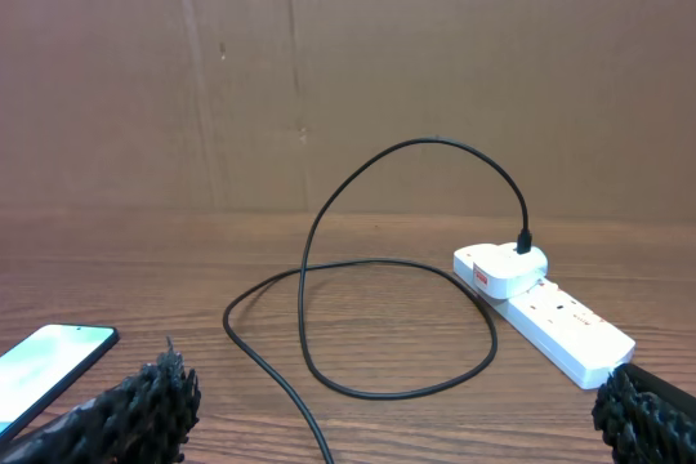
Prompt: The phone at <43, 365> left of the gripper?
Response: Yes.

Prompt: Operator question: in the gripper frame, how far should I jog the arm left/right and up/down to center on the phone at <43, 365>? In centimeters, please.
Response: 29.6 left and 16.8 down

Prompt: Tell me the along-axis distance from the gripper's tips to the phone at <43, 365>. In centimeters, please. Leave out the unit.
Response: 18.6

